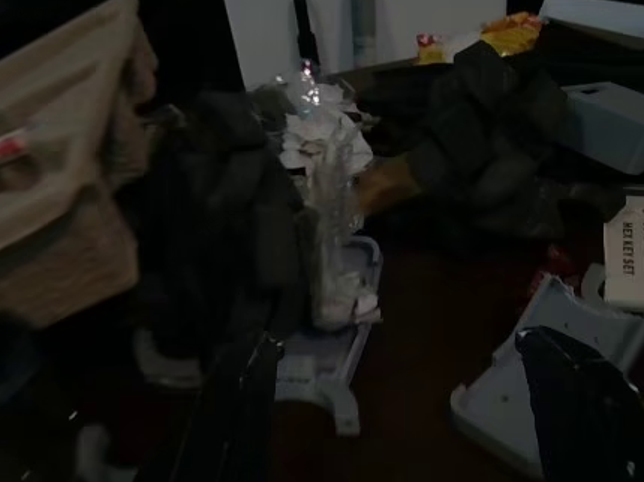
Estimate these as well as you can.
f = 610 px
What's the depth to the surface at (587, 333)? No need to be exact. Around 0.26 m.
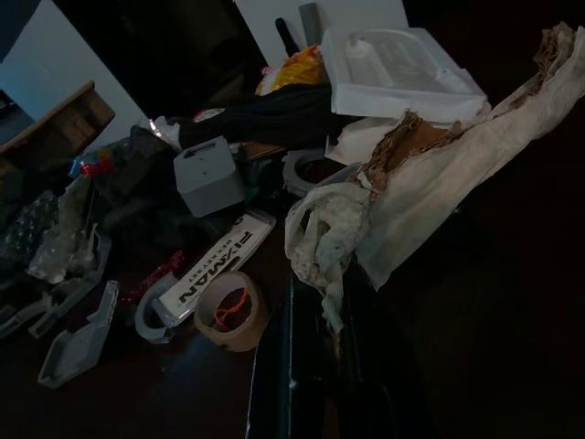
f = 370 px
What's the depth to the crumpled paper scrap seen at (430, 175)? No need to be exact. Around 0.11 m.
